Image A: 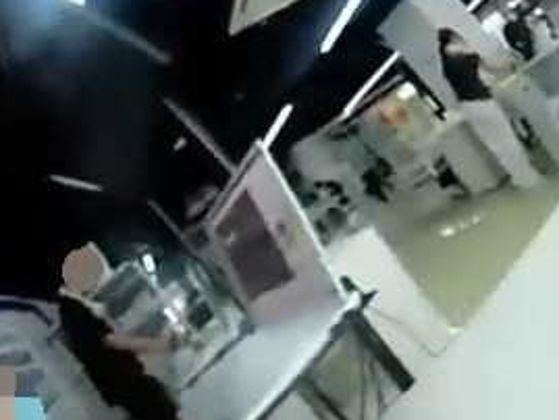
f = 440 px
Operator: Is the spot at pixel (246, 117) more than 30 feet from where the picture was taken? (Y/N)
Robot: N
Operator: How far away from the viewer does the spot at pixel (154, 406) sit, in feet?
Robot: 6.6 feet
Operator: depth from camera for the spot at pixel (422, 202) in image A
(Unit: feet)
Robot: 15.5 feet
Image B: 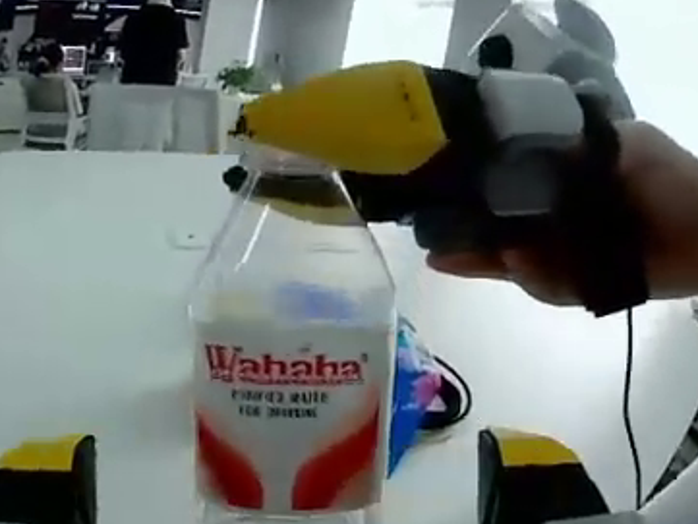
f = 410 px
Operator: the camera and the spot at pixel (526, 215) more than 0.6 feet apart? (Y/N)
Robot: N
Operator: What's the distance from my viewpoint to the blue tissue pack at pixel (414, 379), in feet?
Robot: 1.1 feet
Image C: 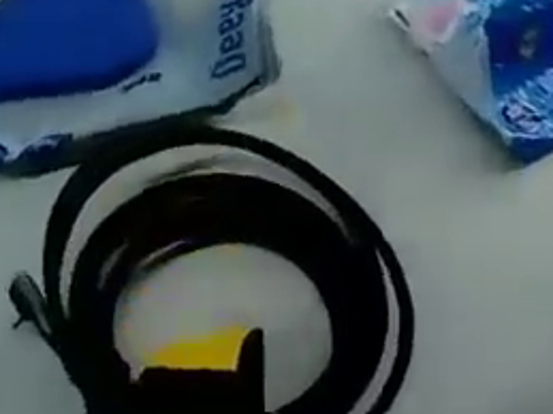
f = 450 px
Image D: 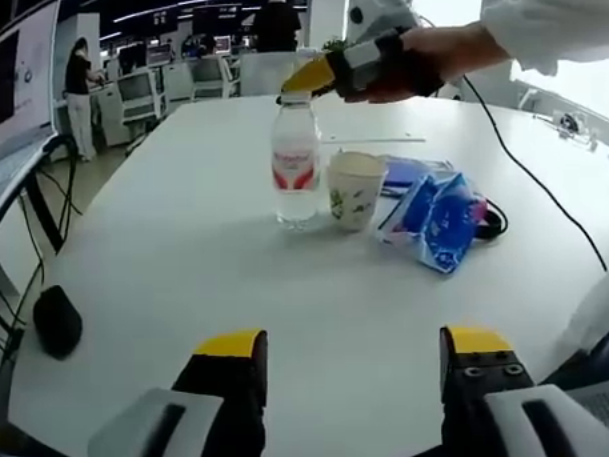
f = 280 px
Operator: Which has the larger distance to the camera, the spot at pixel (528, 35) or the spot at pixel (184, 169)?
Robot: the spot at pixel (184, 169)
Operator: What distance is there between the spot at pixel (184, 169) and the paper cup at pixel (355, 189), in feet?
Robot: 1.2 feet
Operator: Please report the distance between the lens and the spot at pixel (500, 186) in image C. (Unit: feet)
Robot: 0.5 feet
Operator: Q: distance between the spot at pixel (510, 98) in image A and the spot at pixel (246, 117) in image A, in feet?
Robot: 9.4 feet
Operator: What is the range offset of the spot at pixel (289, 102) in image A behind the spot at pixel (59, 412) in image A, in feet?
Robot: 6.0 feet
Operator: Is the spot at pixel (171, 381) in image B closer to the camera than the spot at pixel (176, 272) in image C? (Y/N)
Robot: N
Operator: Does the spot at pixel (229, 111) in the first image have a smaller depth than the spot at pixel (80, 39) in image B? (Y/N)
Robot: N
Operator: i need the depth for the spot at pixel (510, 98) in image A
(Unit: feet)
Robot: 10.3 feet
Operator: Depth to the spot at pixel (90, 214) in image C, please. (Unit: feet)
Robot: 0.5 feet
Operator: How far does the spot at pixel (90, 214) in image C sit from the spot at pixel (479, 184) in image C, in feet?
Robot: 0.5 feet
